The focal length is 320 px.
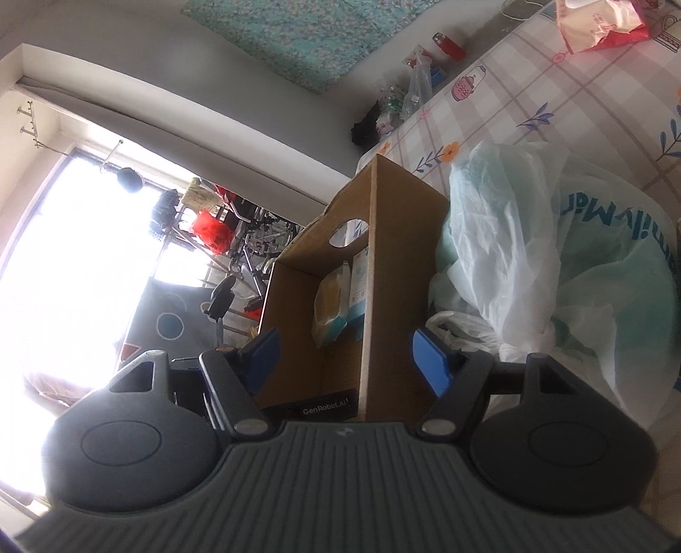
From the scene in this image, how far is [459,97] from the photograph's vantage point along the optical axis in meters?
0.465

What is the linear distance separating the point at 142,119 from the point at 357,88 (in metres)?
1.338

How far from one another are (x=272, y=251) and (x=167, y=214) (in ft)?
3.358

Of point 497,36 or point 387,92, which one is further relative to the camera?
point 387,92

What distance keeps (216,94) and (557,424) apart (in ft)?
6.135

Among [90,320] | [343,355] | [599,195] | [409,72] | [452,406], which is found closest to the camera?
[452,406]

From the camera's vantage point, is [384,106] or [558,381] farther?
[384,106]

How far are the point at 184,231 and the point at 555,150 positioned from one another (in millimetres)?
2796

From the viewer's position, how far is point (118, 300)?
2.248 metres

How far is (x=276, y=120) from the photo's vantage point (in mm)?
1619

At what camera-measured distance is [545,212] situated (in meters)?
0.164

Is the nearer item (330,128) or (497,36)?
(497,36)

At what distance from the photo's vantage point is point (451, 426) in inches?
2.25

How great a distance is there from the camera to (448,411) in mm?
63

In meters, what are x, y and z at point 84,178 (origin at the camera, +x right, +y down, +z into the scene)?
(-2.635, -0.874, 2.325)

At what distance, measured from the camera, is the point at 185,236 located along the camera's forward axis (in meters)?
2.516

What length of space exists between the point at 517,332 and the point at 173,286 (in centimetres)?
275.2

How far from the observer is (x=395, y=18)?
1.384 m

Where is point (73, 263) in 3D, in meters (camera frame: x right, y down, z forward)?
(-2.431, -0.011, 2.089)

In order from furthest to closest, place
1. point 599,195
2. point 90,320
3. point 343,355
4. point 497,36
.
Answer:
point 90,320, point 497,36, point 343,355, point 599,195

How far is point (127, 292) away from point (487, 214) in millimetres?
2919

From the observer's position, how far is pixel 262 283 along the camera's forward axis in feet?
7.179

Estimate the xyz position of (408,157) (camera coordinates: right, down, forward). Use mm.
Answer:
(115, -196, 553)
